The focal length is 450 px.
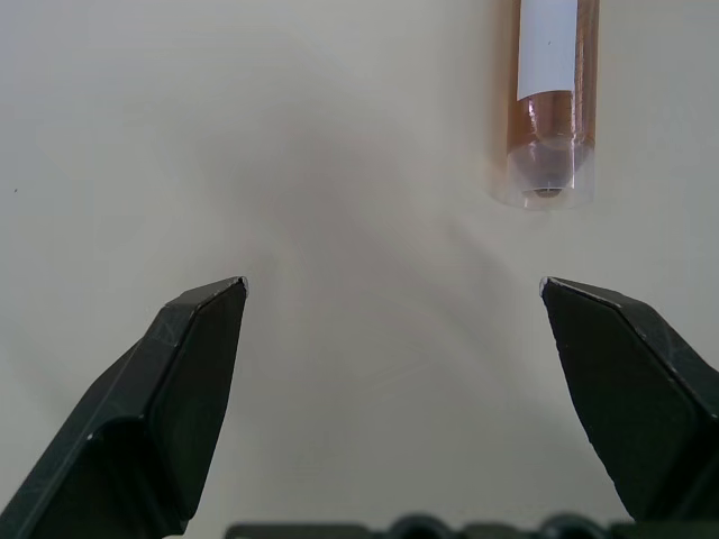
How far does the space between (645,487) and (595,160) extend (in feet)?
0.377

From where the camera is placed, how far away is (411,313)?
14.6 centimetres

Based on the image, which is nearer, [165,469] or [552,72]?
[165,469]

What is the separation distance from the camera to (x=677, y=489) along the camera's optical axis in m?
0.063

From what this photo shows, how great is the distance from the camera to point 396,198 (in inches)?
6.09

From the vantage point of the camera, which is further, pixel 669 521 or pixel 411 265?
pixel 411 265

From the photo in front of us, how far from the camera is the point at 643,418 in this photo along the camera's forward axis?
68mm

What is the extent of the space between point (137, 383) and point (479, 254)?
0.376 feet

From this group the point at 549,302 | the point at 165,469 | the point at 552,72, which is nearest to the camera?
the point at 165,469

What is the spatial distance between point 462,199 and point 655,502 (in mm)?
106

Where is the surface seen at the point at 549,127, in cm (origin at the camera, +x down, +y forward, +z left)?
(-4.3, 13.3, -5.8)

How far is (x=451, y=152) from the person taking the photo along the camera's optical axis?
156 millimetres

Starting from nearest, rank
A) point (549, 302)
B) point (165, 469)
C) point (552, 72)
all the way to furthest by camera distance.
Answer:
1. point (165, 469)
2. point (549, 302)
3. point (552, 72)

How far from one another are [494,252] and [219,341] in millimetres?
99

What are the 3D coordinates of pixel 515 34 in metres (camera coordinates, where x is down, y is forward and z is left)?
(-0.078, 0.144, -0.051)

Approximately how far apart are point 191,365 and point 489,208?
114 millimetres

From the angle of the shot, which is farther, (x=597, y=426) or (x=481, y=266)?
(x=481, y=266)

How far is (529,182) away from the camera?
0.470 ft

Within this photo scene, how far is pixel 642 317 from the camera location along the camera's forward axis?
0.073 m

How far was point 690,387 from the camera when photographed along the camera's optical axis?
0.061 meters

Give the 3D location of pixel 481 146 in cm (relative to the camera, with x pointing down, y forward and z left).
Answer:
(-4.4, 15.5, -4.3)

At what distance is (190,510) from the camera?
0.068 metres
